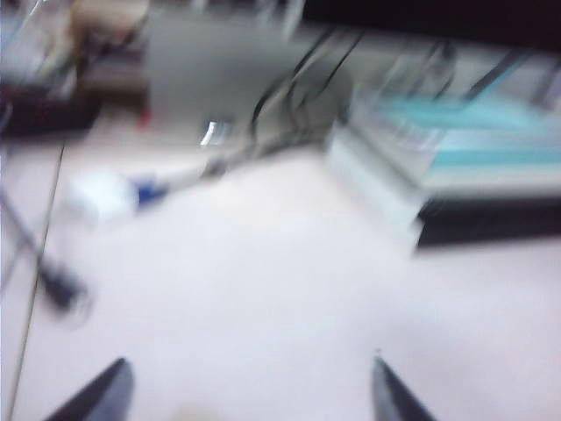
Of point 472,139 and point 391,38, point 472,139 is lower.
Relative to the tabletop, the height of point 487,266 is 0.0 cm.
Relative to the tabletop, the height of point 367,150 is 4.9 cm.
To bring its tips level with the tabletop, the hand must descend 14.0 cm.
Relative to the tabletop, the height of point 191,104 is 4.4 cm.
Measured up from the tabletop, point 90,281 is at 0.0 cm.
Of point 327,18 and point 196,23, point 196,23 is lower.
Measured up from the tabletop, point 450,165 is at 7.6 cm.
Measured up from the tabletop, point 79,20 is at 11.8 cm.
